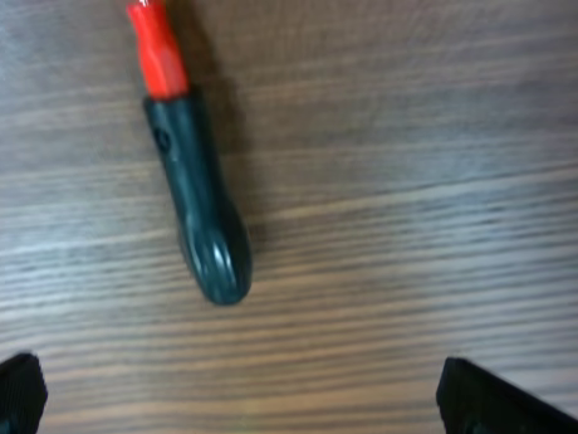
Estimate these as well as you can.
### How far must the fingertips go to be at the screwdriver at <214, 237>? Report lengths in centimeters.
4.6 centimeters

